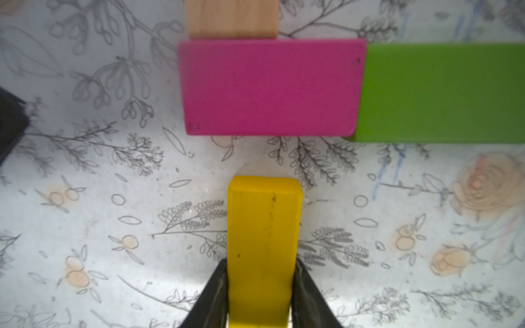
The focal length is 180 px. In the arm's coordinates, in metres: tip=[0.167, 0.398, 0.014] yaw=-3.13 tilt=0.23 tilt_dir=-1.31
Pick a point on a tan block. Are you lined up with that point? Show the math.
Tan block: pixel (231, 18)
Going straight down, the gripper lands at: (261, 268)
Gap right in the picture: about -0.009 m
Gap up in the picture: about 0.100 m
Picture right, in the arm's axes = (cos(yaw), sin(yaw)) = (cos(-3.13), sin(-3.13)) = (-1.000, -0.012)
Picture up, in the arm's axes = (-sin(yaw), cos(yaw)) = (0.012, -1.000)
Move = gap right * picture right + gap up * picture up = -0.009 * (-1.000, -0.012) + 0.100 * (0.012, -1.000) = (0.010, -0.100) m
Goal = tip + move = (0.167, 0.398) + (0.010, -0.100) = (0.177, 0.298) m
Length of the move = sqrt(0.010^2 + (-0.100)^2) = 0.100 m
Lined up (within 0.02 m)? 0.100 >= 0.02, so no
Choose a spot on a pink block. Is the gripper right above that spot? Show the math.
Pink block: pixel (271, 87)
Going straight down, the gripper lands at: (261, 268)
Gap right in the picture: about 0.004 m
Gap up in the picture: about 0.081 m
Picture right, in the arm's axes = (cos(yaw), sin(yaw)) = (cos(-3.13), sin(-3.13)) = (-1.000, -0.012)
Picture up, in the arm's axes = (-sin(yaw), cos(yaw)) = (0.012, -1.000)
Move = gap right * picture right + gap up * picture up = 0.004 * (-1.000, -0.012) + 0.081 * (0.012, -1.000) = (-0.003, -0.081) m
Goal = tip + move = (0.167, 0.398) + (-0.003, -0.081) = (0.164, 0.317) m
Length of the move = sqrt((-0.003)^2 + (-0.081)^2) = 0.081 m
Lined up (within 0.02 m)? 0.081 >= 0.02, so no
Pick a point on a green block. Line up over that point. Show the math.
Green block: pixel (443, 92)
Going straight down, the gripper lands at: (261, 268)
Gap right in the picture: about 0.060 m
Gap up in the picture: about 0.079 m
Picture right, in the arm's axes = (cos(yaw), sin(yaw)) = (cos(-3.13), sin(-3.13)) = (-1.000, -0.012)
Picture up, in the arm's axes = (-sin(yaw), cos(yaw)) = (0.012, -1.000)
Move = gap right * picture right + gap up * picture up = 0.060 * (-1.000, -0.012) + 0.079 * (0.012, -1.000) = (-0.059, -0.080) m
Goal = tip + move = (0.167, 0.398) + (-0.059, -0.080) = (0.108, 0.318) m
Length of the move = sqrt((-0.059)^2 + (-0.080)^2) = 0.099 m
Lined up before the move (within 0.02 m)? 0.099 >= 0.02, so no
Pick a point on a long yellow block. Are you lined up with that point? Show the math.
Long yellow block: pixel (264, 241)
Going straight down, the gripper lands at: (261, 268)
Gap right in the picture: about 0.002 m
Gap up in the picture: about 0.023 m
Picture right, in the arm's axes = (cos(yaw), sin(yaw)) = (cos(-3.13), sin(-3.13)) = (-1.000, -0.012)
Picture up, in the arm's axes = (-sin(yaw), cos(yaw)) = (0.012, -1.000)
Move = gap right * picture right + gap up * picture up = 0.002 * (-1.000, -0.012) + 0.023 * (0.012, -1.000) = (-0.002, -0.023) m
Goal = tip + move = (0.167, 0.398) + (-0.002, -0.023) = (0.165, 0.375) m
Length of the move = sqrt((-0.002)^2 + (-0.023)^2) = 0.023 m
Lined up (within 0.02 m)? 0.023 >= 0.02, so no
